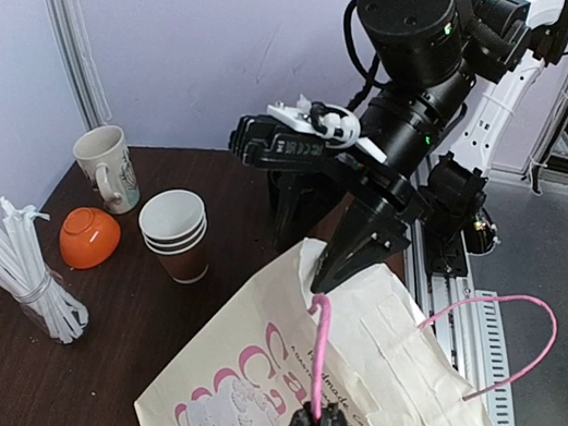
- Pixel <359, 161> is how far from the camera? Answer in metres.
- 0.228 meters
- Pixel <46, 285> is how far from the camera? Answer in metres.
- 0.386 meters
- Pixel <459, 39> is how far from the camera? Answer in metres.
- 0.189 meters
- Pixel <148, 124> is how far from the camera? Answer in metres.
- 0.798 meters
